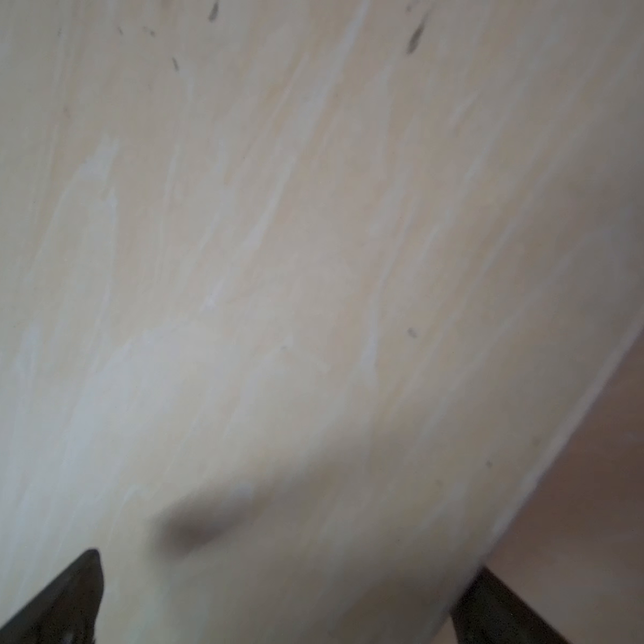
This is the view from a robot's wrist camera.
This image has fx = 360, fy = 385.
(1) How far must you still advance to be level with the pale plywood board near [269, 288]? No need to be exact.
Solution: 2 centimetres
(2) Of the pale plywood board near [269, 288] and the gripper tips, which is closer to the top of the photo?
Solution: the pale plywood board near [269, 288]
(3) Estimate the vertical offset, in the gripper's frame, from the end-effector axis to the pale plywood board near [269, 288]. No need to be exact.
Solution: up by 6 centimetres
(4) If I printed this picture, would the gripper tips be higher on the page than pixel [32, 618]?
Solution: yes
